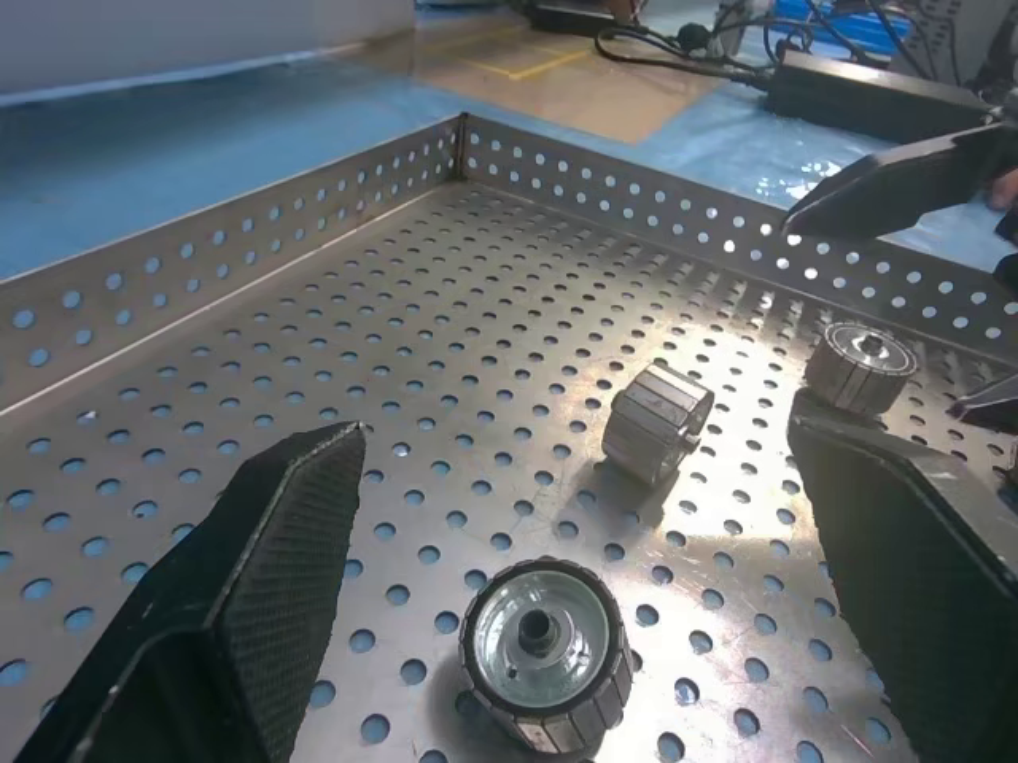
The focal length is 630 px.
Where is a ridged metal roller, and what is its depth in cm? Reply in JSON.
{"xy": [861, 366], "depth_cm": 24.0}
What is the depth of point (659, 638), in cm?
16.1
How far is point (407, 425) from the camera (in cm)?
21.0
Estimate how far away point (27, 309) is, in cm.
18.7
